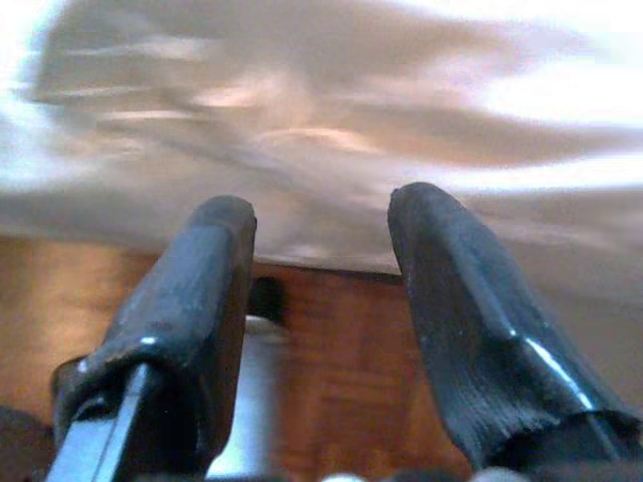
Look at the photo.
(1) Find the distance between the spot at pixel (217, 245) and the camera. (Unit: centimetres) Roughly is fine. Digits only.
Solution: 7
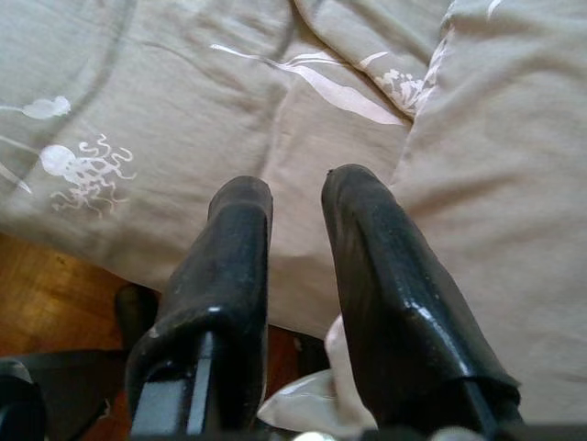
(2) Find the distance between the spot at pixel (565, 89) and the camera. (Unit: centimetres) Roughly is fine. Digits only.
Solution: 17
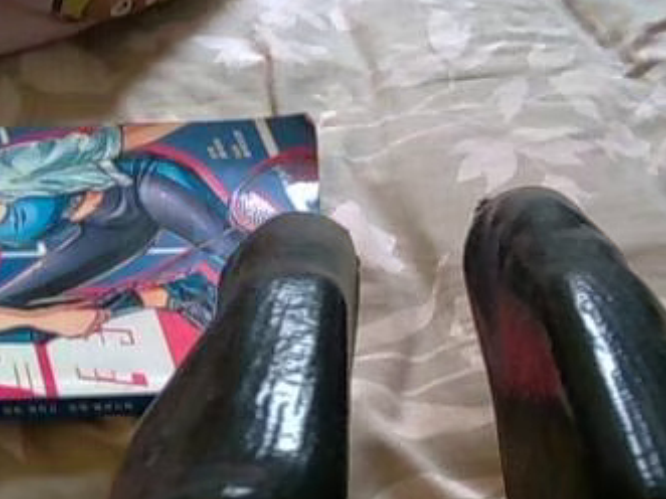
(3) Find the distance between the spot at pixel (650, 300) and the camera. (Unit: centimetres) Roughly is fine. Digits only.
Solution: 8
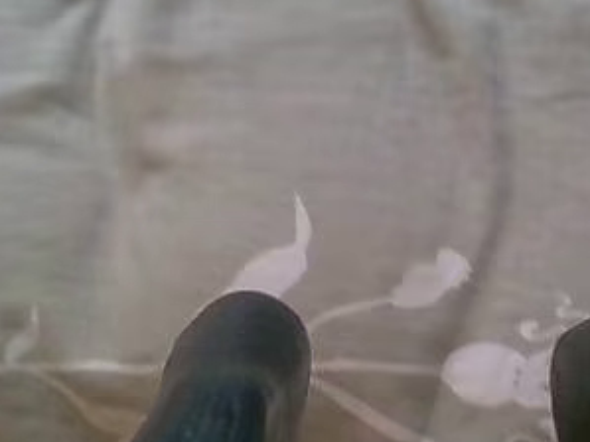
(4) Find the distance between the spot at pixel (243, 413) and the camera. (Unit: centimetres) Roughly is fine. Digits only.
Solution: 7
